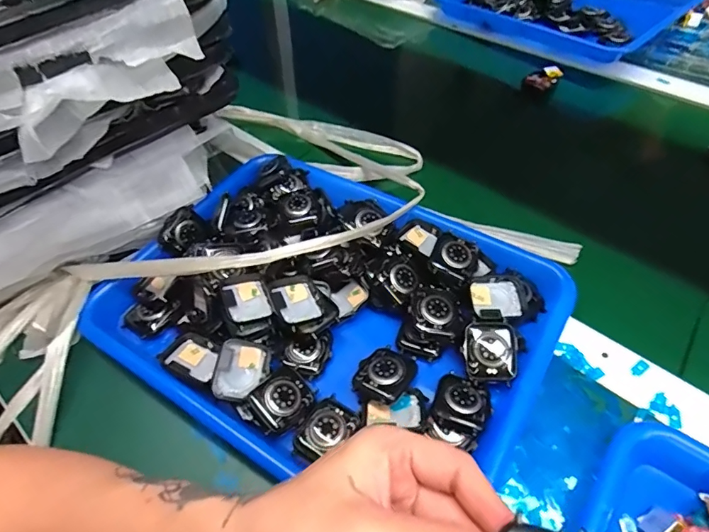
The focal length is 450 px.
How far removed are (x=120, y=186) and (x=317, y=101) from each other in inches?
35.06

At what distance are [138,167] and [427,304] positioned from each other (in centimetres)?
26.1

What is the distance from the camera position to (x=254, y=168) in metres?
0.46

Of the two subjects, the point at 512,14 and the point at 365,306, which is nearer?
the point at 365,306

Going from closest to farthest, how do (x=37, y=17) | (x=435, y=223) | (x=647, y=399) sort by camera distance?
(x=37, y=17)
(x=647, y=399)
(x=435, y=223)

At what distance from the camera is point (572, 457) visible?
0.30 meters

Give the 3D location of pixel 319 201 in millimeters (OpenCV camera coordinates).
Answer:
(-32, -59, 413)

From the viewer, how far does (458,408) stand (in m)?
0.30

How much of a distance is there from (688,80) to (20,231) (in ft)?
2.47

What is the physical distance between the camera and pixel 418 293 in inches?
13.74

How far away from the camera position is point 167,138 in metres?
0.38

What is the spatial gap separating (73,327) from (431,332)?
0.27m

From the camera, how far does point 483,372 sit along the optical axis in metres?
0.32

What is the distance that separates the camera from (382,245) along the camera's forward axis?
0.39 metres

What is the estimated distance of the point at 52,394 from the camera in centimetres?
32.7

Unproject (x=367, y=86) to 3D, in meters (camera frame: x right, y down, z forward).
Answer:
(0.038, -0.514, 1.287)

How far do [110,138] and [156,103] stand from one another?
44 mm

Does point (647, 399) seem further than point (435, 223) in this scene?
No

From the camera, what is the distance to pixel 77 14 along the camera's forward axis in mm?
283

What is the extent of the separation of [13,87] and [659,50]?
2.456 ft

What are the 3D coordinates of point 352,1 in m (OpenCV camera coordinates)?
(-0.005, -0.481, 0.818)

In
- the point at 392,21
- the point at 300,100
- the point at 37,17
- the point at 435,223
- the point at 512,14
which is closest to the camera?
the point at 37,17

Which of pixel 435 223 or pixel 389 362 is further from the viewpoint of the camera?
pixel 435 223
